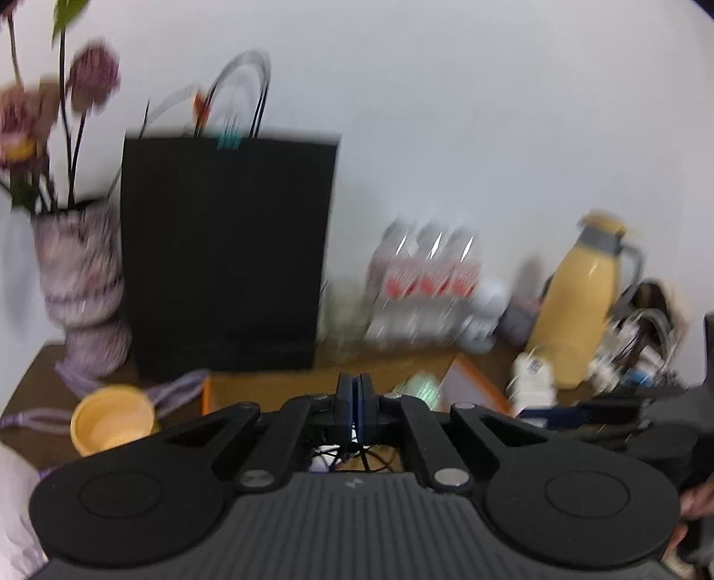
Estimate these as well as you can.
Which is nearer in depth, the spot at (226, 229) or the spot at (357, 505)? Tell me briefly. The closer one is the spot at (357, 505).
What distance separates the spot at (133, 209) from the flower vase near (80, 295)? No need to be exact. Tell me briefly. The distance is about 13 cm.
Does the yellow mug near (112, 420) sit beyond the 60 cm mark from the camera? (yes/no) No
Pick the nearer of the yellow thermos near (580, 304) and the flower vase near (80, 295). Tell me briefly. The flower vase, it seems.
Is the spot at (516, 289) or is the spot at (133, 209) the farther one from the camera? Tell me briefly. That's the spot at (516, 289).
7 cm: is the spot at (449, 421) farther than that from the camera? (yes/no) Yes
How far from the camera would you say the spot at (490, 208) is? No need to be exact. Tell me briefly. It's 56 cm away.
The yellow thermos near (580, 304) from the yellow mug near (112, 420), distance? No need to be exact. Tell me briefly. Somewhere around 68 cm.
